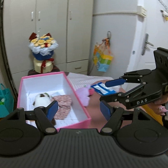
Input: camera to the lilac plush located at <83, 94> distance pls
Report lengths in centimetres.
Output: 44.3 centimeters
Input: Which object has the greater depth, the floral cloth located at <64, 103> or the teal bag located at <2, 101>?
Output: the teal bag
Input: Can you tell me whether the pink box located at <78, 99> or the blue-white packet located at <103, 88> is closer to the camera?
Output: the pink box
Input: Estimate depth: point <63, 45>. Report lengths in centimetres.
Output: 106.0 centimeters
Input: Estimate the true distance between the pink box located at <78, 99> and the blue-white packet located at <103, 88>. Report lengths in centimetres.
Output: 23.9 centimeters
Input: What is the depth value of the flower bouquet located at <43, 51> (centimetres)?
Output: 70.2 centimeters
